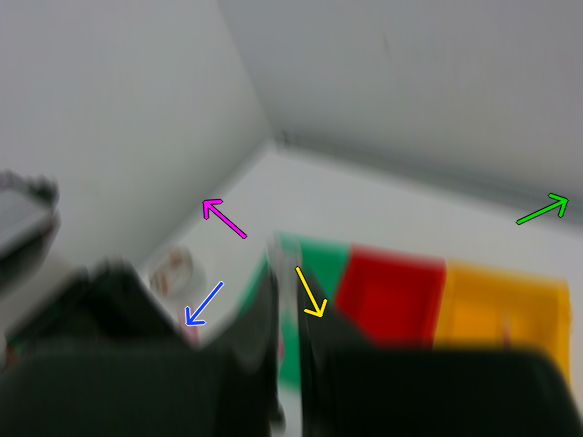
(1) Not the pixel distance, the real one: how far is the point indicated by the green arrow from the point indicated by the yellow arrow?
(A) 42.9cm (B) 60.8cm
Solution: (B)
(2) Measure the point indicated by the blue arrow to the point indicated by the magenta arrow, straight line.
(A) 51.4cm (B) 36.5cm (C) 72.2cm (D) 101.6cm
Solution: (B)
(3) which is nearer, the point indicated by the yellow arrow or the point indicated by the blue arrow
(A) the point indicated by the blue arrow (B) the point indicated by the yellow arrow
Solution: (B)
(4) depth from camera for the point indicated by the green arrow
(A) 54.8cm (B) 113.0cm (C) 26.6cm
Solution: (A)
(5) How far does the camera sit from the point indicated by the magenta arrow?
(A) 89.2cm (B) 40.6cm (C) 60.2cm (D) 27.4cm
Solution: (A)
